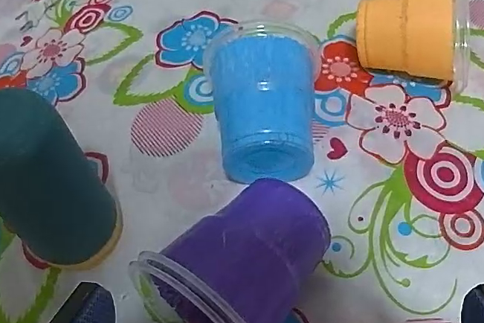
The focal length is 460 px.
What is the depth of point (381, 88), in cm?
33.3
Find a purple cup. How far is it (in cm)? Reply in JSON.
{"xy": [235, 272], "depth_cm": 18.4}
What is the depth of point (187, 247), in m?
0.19
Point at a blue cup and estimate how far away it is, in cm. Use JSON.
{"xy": [263, 67], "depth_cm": 26.0}
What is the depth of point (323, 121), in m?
0.32
